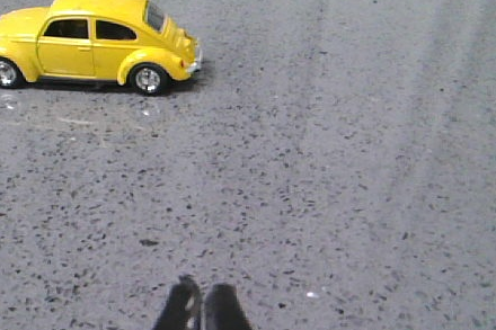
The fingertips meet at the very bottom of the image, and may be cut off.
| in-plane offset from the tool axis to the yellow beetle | 4.5 cm left / 4.2 cm up |
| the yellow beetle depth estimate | 25.6 cm |
